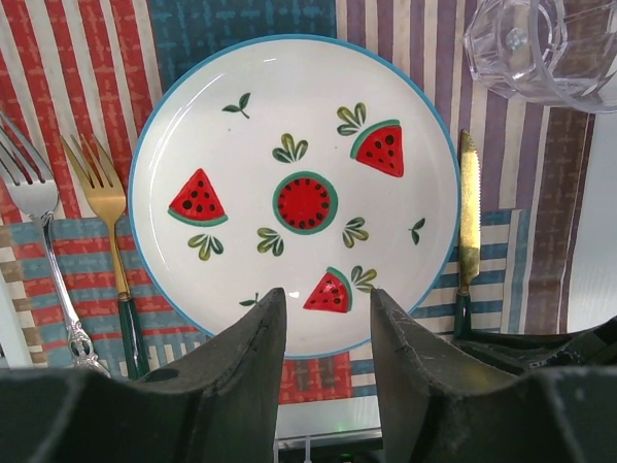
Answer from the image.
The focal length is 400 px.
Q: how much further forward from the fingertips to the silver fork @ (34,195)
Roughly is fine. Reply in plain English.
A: Projected onto the approach axis, the distance from the fingertips to the silver fork @ (34,195) comes to 4 in.
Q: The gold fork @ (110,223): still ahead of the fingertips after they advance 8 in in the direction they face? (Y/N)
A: N
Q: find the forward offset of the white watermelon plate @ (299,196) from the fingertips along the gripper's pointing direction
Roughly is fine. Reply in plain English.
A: Moving straight along its axis, the tool tip reaches the level of the white watermelon plate @ (299,196) after 4 in.
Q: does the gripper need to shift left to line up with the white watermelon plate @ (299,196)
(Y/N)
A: Y
